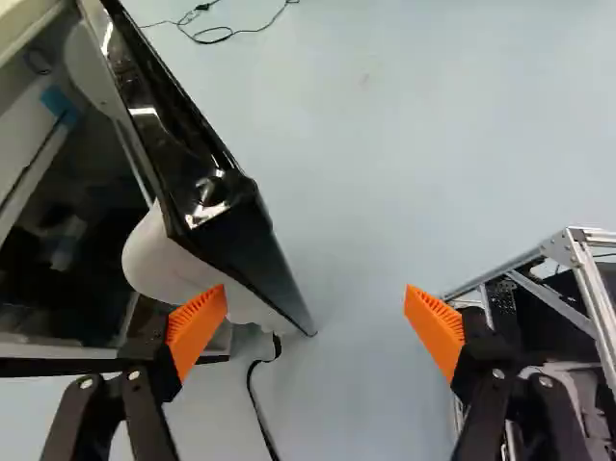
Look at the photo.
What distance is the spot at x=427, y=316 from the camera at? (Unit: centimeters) 14.4 centimeters, roughly.
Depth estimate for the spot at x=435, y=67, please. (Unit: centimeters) Depth: 153.9 centimeters.
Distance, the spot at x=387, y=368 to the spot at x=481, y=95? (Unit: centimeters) Roughly 163.9 centimeters in a straight line.
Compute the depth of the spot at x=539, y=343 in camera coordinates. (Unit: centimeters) It's roughly 41.8 centimeters from the lens.
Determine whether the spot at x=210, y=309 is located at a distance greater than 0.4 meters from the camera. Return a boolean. False
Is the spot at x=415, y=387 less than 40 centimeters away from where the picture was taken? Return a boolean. False
